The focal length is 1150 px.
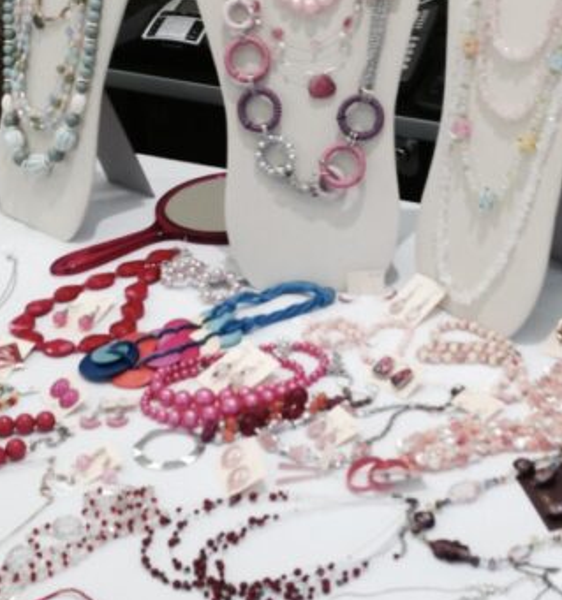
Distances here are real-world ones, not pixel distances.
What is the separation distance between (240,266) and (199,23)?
2.64ft

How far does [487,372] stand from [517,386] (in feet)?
0.19

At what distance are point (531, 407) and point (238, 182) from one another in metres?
0.50

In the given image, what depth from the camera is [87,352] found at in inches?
56.7

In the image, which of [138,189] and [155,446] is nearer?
[155,446]

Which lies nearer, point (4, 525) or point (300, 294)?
point (4, 525)

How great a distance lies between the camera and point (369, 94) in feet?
4.68

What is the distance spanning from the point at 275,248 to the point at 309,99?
197 millimetres

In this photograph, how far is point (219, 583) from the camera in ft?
3.45

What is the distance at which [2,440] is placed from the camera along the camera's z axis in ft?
4.28

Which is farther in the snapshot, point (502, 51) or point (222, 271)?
point (222, 271)

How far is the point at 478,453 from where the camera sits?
1197 millimetres

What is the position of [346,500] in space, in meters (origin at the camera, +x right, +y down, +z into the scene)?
(0.07, 0.20, 1.16)

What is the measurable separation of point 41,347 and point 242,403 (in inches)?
12.2

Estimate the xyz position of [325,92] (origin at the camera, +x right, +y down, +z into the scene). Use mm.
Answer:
(55, -253, 1434)

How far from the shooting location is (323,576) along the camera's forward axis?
106 centimetres

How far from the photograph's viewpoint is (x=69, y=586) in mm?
1070

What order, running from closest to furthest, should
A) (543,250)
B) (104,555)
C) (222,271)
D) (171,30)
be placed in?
(104,555) < (543,250) < (222,271) < (171,30)

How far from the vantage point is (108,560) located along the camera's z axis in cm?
110

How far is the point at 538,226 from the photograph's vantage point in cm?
131

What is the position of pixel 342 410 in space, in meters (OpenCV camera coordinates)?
(0.07, 0.12, 1.27)

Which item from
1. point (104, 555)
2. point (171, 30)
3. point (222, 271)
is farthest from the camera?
point (171, 30)

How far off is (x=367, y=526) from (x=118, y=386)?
15.5 inches
